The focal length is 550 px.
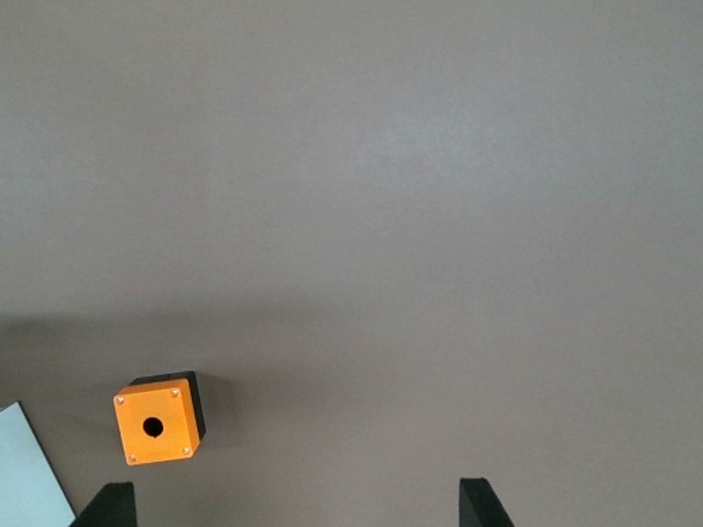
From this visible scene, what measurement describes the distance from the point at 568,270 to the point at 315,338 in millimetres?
292

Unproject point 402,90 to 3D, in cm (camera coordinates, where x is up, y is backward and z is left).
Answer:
(18.3, -59.2, -5.4)

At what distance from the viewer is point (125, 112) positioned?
0.587 metres

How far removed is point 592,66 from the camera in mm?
594

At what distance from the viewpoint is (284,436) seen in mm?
630

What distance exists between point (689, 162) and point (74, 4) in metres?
0.677

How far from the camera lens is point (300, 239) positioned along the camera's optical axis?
1.988ft

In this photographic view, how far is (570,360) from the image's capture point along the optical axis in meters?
0.628

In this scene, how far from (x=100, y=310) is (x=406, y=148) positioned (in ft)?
1.266

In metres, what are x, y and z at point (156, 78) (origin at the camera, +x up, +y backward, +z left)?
(0.196, -0.584, 0.207)

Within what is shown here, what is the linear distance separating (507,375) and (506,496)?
0.149 metres

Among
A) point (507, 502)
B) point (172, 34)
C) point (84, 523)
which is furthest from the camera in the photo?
point (507, 502)

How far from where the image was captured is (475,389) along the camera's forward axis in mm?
629

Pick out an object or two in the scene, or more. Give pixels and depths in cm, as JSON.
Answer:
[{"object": "square orange holed box", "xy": [158, 424], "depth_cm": 57.1}]

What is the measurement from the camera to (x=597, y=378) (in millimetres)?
631

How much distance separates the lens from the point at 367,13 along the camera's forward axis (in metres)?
0.582

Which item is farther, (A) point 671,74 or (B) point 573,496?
(B) point 573,496

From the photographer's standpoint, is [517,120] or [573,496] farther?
[573,496]
